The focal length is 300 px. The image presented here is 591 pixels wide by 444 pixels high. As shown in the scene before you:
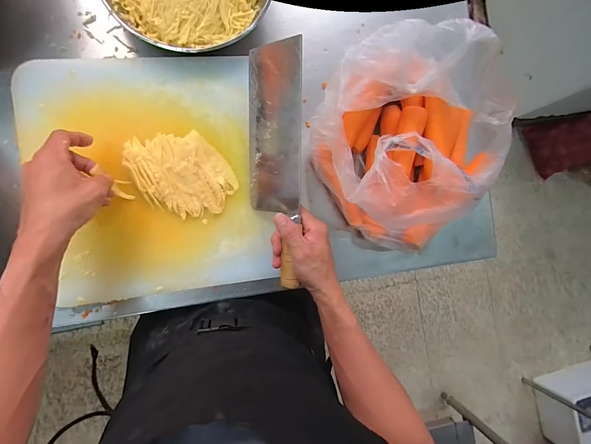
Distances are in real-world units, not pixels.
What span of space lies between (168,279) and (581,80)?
5.321 ft

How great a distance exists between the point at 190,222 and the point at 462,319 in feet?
5.18

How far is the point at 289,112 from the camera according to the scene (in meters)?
0.40

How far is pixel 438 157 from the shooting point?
0.39 meters

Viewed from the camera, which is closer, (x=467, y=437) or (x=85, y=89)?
(x=85, y=89)

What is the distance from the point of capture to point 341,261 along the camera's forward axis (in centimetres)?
51.4

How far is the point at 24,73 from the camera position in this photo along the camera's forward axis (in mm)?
404

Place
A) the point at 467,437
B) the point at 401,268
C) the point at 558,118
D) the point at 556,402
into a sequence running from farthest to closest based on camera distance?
the point at 558,118 → the point at 556,402 → the point at 467,437 → the point at 401,268

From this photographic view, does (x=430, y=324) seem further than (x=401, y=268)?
Yes

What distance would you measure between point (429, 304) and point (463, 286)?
213mm

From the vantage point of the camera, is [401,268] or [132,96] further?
[401,268]

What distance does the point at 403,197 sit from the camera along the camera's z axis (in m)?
0.38

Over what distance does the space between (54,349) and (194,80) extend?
1.35 meters

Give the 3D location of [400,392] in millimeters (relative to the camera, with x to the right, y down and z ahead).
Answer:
(131, 212, 368)

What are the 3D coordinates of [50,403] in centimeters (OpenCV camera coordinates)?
(-98.7, 72.9, 119.3)

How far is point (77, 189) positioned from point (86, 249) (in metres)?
0.13

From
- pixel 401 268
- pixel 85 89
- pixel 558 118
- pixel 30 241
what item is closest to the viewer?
pixel 30 241

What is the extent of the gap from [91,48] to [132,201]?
0.807 ft

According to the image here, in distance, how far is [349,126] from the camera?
0.45 meters

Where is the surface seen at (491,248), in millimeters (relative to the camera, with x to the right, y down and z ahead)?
(366, 50, 552)

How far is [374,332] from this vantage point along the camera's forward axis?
1.45 m

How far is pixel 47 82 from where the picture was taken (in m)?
0.41

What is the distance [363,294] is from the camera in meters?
1.45
